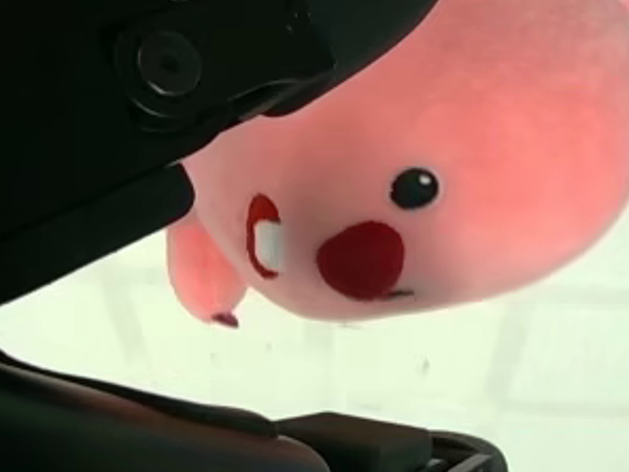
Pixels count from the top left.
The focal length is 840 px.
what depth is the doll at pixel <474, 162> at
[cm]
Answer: Roughly 16.8 cm
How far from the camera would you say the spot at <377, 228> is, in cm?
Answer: Roughly 17.1 cm
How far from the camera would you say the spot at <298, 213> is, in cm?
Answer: Roughly 17.2 cm
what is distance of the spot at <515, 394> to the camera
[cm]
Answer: Roughly 40.6 cm
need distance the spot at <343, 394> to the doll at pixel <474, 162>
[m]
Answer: Roughly 0.266 m
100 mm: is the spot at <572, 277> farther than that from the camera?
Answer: Yes
